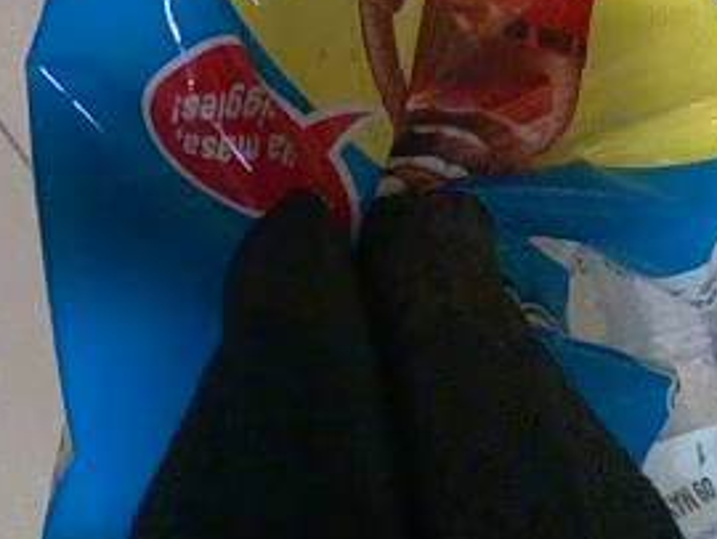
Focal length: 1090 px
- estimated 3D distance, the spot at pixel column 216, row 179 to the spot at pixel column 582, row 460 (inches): 1.8
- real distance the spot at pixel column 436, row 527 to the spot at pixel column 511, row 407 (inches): 0.4
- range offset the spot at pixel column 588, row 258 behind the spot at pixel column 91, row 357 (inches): 1.1
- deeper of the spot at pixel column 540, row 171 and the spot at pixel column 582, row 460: spot at pixel column 540, row 171
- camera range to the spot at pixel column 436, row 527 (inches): 2.6
